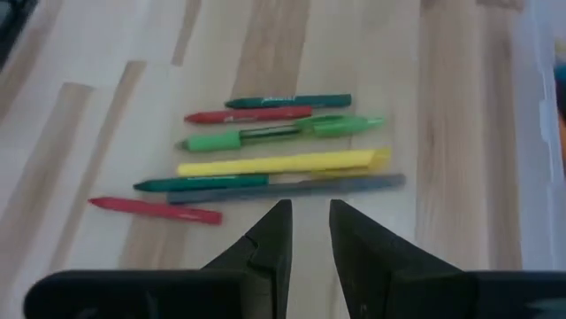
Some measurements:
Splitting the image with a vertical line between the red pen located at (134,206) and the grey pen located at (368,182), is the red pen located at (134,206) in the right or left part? left
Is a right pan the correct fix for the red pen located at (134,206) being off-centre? no
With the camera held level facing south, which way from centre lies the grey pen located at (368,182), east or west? west
